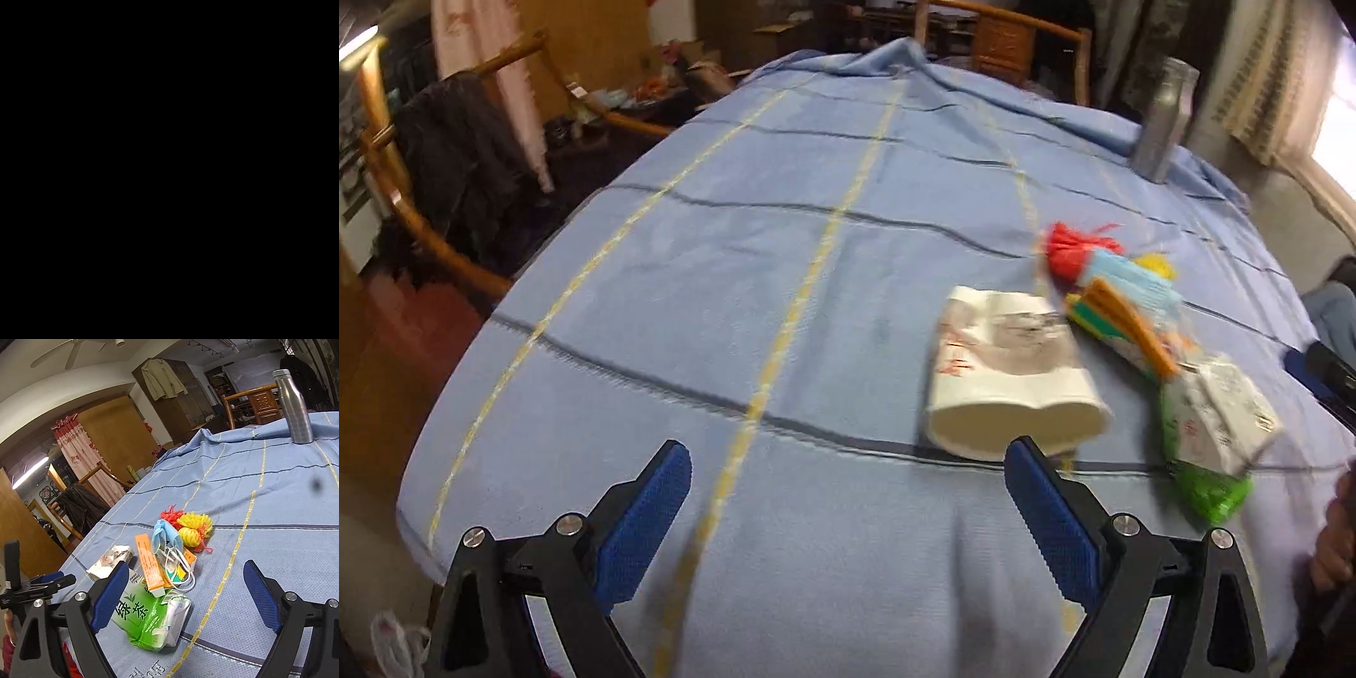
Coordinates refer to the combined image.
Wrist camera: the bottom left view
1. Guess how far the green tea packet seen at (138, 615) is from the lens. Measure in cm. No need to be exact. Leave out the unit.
16
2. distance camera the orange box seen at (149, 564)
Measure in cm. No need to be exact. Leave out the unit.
21
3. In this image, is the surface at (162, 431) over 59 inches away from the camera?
yep
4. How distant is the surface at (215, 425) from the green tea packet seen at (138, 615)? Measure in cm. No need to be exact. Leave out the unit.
283
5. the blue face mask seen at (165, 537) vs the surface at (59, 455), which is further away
surface at (59, 455)
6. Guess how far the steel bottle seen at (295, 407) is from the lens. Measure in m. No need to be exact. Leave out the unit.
0.26
